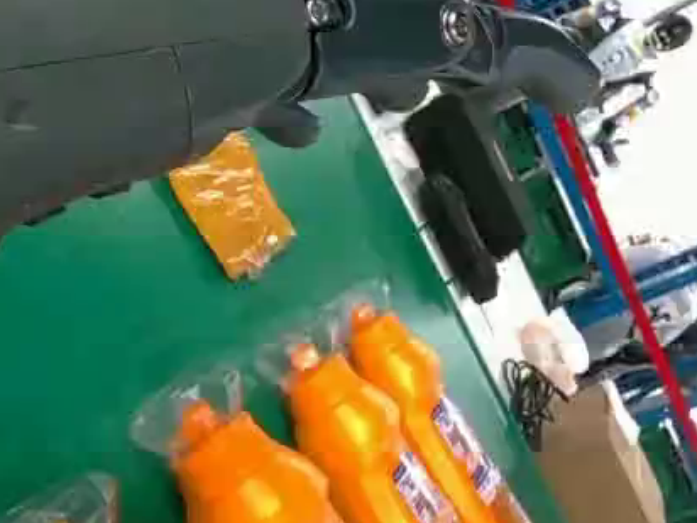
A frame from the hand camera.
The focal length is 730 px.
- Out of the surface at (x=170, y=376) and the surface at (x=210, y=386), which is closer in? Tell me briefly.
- The surface at (x=210, y=386) is nearer.
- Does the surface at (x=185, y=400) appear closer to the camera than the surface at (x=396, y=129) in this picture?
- yep
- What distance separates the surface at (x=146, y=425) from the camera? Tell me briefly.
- Close to 14.4 inches.
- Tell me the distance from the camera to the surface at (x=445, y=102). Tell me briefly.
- 39.0 inches.
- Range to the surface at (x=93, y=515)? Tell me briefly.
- Its depth is about 11.0 inches.
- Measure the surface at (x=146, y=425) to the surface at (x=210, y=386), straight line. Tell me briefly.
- About 1.4 inches.
